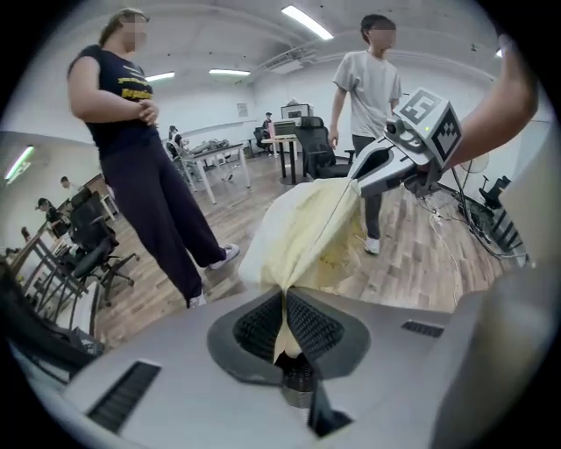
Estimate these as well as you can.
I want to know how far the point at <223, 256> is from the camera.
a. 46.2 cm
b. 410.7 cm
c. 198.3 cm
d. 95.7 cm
d
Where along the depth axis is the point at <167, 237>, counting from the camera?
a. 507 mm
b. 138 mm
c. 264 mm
a
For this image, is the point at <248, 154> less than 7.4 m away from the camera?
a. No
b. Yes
b
